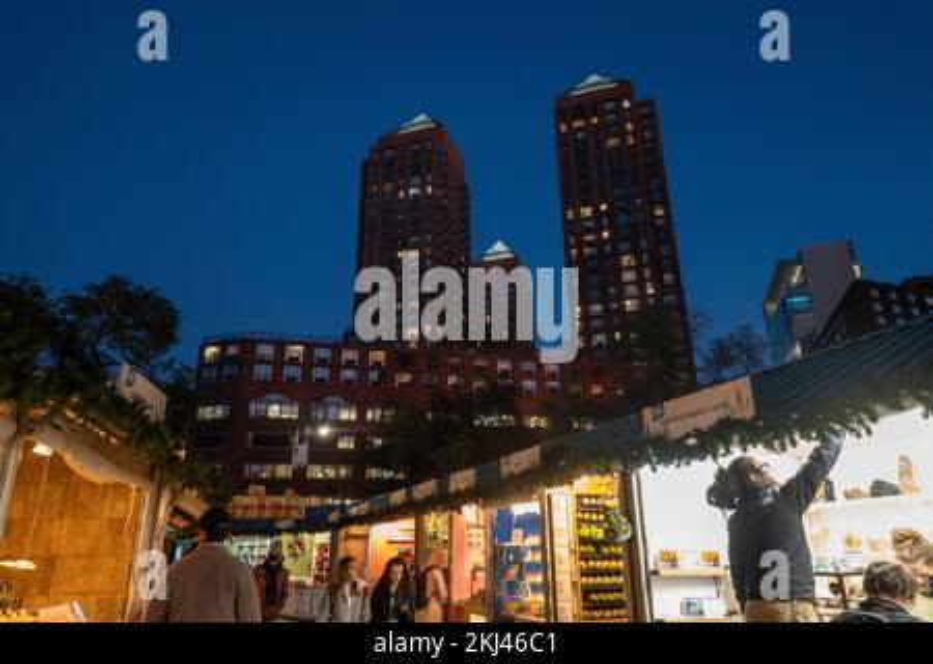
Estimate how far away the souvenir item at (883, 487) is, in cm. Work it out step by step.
Endpoints: (869, 493), (901, 491)
Real size ≈ 36.3 cm
Size in pixels = √((901 − 869)² + (493 − 491)²) = 32 px
Focal length ≈ 590 px
Depth = focal length × real size / size in pixels = 590 × 36.3 / 32 = 669.3 cm
